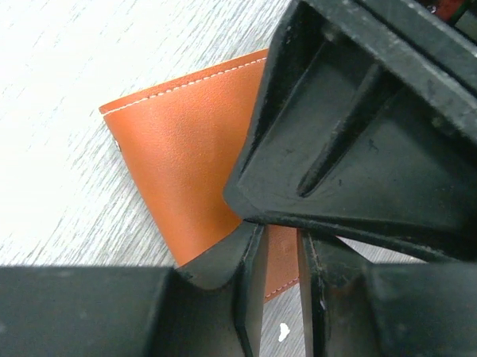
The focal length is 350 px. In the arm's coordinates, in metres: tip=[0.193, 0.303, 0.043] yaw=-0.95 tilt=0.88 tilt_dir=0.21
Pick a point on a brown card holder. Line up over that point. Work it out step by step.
Brown card holder: pixel (178, 123)
Going straight down, the gripper lands at: (254, 200)
Error right in the picture ≈ -0.041 m
Error up in the picture ≈ 0.038 m
Picture right, in the arm's axes = (cos(yaw), sin(yaw)) = (cos(-0.95), sin(-0.95)) = (0.582, -0.813)
Picture up, in the arm's axes = (-sin(yaw), cos(yaw)) = (0.813, 0.582)
Move = error right · picture right + error up · picture up = -0.041 · (0.582, -0.813) + 0.038 · (0.813, 0.582) = (0.007, 0.055) m
Target = tip + move = (0.193, 0.303) + (0.007, 0.055) = (0.200, 0.358) m
Distance to move = √(0.007² + 0.055²) = 0.055 m
Already lined up (within 0.02 m)? 0.055 ≥ 0.02, so no
